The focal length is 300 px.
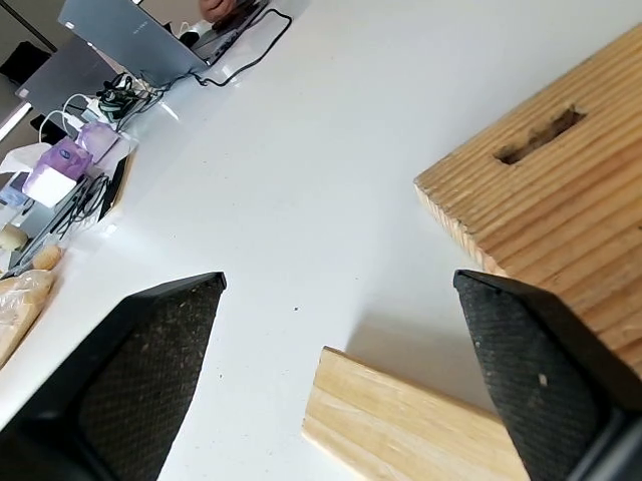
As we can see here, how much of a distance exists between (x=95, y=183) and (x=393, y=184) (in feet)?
2.426

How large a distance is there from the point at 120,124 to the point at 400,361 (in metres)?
1.035

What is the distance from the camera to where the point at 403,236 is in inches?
6.73

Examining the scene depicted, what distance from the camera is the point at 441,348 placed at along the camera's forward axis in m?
0.132

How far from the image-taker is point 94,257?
42.3cm

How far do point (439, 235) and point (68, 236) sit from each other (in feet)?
2.164

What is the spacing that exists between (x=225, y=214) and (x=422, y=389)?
0.237 m

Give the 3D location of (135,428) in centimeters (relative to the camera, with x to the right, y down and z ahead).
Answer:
(-3.6, 3.2, 5.7)

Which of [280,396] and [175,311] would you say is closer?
[175,311]

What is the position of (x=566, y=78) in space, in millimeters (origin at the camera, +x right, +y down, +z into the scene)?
(117, -90, 149)

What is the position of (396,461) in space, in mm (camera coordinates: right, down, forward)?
(23, 70, 106)

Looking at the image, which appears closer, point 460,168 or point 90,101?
point 460,168

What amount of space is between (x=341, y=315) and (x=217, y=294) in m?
0.084

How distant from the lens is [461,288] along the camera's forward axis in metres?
0.092

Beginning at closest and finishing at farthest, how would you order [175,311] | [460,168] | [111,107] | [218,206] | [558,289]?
[175,311]
[558,289]
[460,168]
[218,206]
[111,107]

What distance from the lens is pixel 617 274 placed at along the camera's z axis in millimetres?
97

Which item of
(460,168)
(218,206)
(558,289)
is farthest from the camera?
(218,206)

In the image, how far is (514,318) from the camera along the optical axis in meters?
0.068

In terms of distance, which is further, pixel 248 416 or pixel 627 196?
pixel 248 416

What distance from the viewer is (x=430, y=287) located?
0.148m

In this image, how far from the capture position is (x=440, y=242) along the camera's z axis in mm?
157

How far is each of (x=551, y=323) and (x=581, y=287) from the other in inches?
2.26

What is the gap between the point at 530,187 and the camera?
0.128 meters
